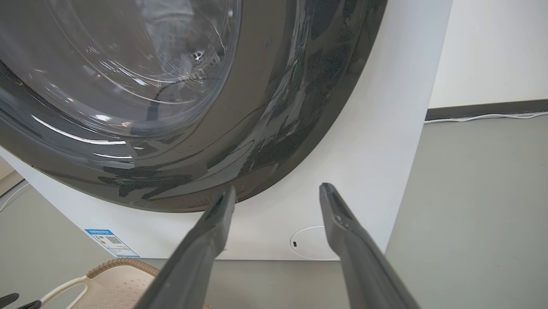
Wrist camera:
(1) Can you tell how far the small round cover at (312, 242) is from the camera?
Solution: about 34.4 cm
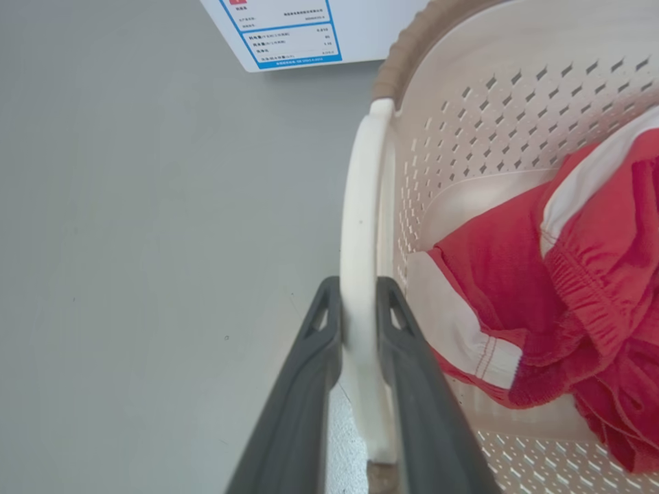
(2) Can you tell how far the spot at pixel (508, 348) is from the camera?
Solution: about 16.3 cm
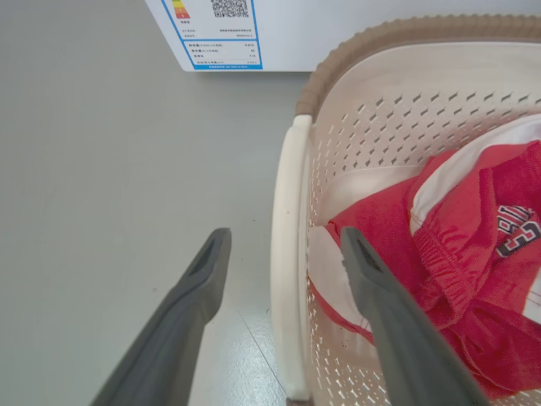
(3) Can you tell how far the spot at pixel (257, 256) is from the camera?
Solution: about 27.4 cm
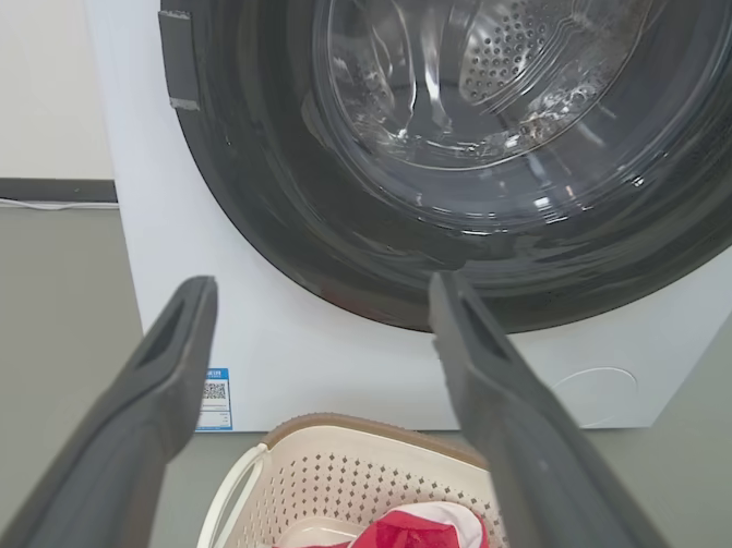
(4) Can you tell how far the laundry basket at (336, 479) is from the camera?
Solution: about 55.5 cm
